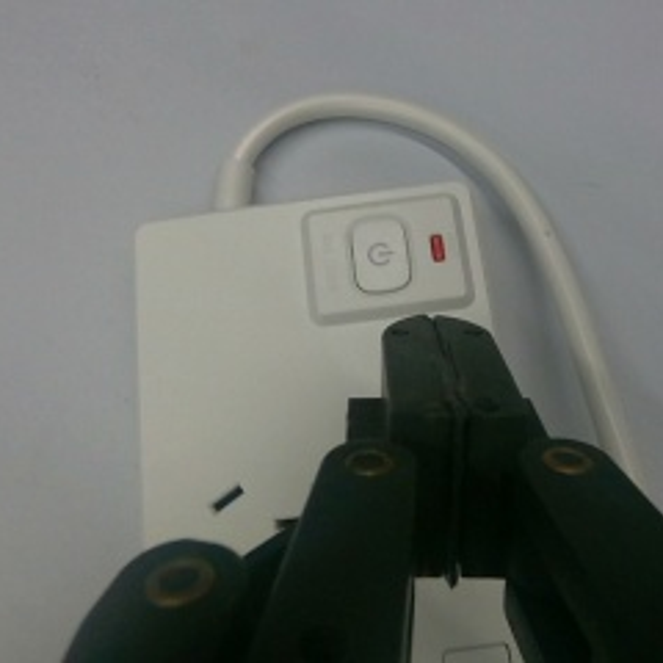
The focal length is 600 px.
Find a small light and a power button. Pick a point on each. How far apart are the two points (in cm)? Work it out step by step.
Small light: pixel (435, 250), depth ≈ 14.1 cm
Power button: pixel (379, 258), depth ≈ 14.1 cm
Difference in the image plane ≈ 1.3 cm
Depth difference = 14.1 - 14.1 = 0.0 cm
Straight-line distance = √(difference in the image plane² + depth difference²) = √(1.3² + 0.0²) = 1.3 cm
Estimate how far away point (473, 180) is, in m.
0.17
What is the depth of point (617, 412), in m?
0.14
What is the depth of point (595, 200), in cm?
17.0
